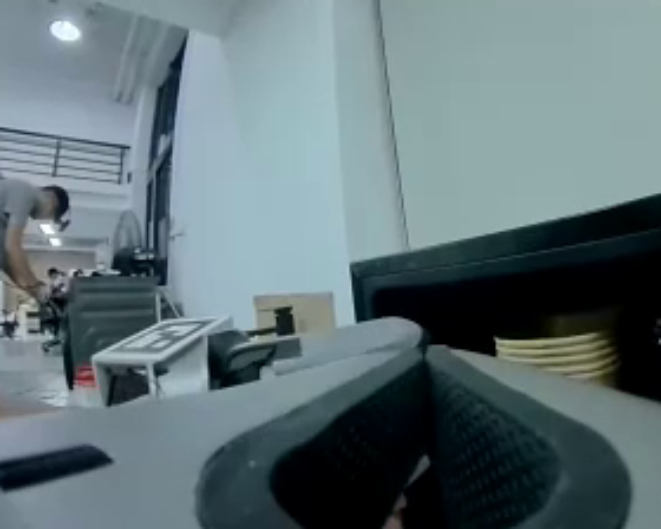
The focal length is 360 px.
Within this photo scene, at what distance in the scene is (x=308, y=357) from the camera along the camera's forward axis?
0.563ft

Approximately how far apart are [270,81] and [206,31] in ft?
3.453

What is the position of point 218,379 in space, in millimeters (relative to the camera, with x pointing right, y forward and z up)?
(-57, 187, -58)

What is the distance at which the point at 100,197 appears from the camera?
20.010 ft

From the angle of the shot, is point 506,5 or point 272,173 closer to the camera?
point 506,5

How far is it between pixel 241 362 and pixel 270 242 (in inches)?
53.60

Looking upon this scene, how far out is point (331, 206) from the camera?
3.745ft

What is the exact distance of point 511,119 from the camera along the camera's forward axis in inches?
32.26

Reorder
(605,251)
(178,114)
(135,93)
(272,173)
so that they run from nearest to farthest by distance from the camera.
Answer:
(605,251) → (272,173) → (178,114) → (135,93)

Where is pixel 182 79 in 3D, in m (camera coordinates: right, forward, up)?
(-1.453, 3.033, 1.625)

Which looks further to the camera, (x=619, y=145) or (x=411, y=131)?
(x=411, y=131)

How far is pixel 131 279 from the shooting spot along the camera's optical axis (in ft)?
6.950

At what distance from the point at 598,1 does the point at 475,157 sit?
55.5 centimetres

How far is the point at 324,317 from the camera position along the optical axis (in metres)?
1.175

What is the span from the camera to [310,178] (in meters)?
1.244

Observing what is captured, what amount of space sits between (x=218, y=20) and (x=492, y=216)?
226.2 cm

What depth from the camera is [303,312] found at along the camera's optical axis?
1.244 meters

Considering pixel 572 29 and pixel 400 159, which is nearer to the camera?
pixel 572 29

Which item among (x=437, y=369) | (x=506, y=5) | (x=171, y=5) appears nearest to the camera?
(x=437, y=369)

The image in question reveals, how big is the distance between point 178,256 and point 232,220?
1.241 m

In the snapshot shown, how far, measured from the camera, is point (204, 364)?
7.16 inches

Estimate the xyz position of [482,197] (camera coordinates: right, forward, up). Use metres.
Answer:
(0.425, 0.927, 0.180)

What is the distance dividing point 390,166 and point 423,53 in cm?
42.3
